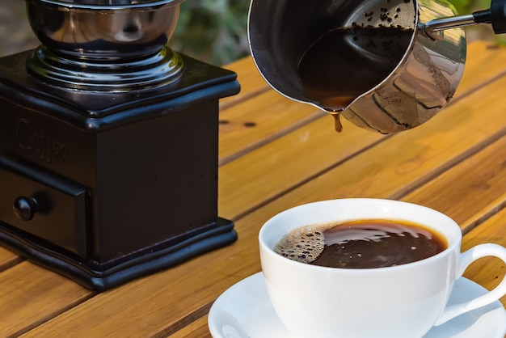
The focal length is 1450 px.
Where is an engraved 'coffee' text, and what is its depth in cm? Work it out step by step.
Position in the image: (40, 142)
Endpoints: (16, 127), (66, 159)
Size in the image = √((66 − 16)² + (159 − 127)²) = 59 px
Physical size ≈ 3.2 cm
Distance = focal length × physical size / size in the image = 1450 × 3.2 / 59 = 78.6 cm
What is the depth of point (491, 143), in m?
0.922
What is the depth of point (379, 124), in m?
0.736
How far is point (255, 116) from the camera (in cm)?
96.2
